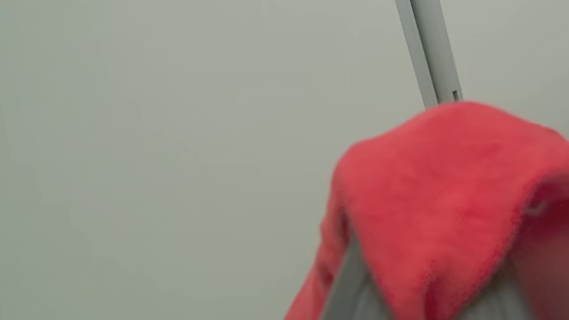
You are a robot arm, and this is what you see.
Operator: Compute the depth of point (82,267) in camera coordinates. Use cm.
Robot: Somewhere near 56.9 cm.
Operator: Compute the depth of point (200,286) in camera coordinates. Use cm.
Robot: Somewhere near 61.9 cm.
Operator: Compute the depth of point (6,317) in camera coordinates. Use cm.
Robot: Somewhere near 55.0 cm.
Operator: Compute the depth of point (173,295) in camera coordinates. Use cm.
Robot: Somewhere near 60.8 cm.
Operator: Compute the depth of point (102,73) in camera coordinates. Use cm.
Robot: Somewhere near 55.3 cm.
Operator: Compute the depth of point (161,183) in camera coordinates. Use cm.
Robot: Somewhere near 58.9 cm.
